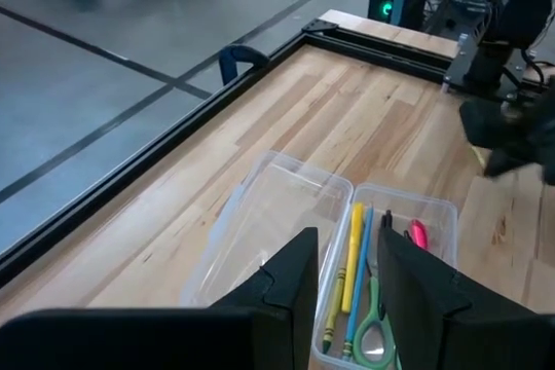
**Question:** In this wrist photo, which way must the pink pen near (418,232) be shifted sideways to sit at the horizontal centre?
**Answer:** Left.

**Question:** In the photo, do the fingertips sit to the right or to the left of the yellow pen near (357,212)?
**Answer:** Left.

